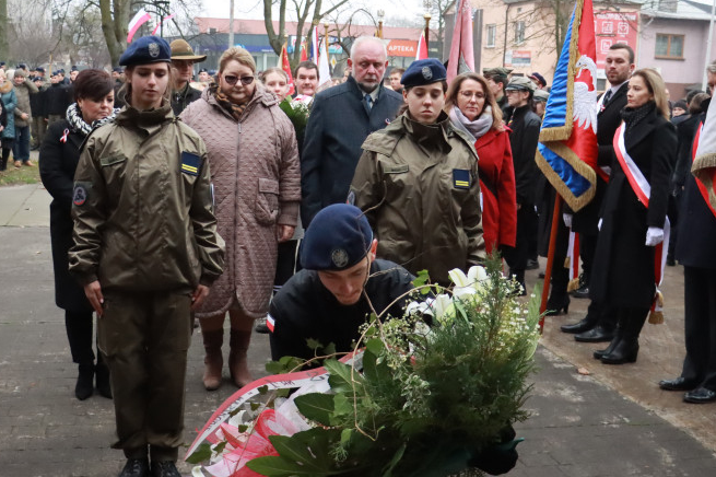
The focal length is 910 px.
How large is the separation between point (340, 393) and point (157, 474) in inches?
109

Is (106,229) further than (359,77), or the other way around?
(359,77)

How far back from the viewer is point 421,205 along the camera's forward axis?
15.6 ft

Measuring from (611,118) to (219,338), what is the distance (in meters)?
3.57

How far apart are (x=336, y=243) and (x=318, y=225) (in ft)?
0.29

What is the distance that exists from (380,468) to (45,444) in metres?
3.46

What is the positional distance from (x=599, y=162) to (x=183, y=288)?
13.8 feet

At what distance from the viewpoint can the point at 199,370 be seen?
252 inches

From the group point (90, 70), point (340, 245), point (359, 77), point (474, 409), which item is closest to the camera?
point (474, 409)

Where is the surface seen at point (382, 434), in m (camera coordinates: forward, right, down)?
(1.96, 0.05, 0.42)

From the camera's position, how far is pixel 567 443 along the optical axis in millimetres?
5244

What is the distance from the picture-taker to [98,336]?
448cm

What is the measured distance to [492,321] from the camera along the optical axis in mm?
1896

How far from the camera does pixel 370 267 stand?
10.2 ft

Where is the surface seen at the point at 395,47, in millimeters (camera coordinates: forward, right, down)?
(52634, 2116, -11001)

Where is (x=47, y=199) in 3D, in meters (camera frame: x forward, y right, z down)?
(15.09, -5.28, -0.66)

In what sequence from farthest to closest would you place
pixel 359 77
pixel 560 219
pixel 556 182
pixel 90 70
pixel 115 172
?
pixel 560 219
pixel 556 182
pixel 359 77
pixel 90 70
pixel 115 172

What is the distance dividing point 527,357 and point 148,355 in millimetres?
2809

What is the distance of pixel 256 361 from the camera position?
669cm

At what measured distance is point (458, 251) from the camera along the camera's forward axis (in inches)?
190

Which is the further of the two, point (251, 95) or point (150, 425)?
point (251, 95)

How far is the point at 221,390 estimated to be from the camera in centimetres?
596

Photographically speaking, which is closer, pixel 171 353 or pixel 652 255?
pixel 171 353
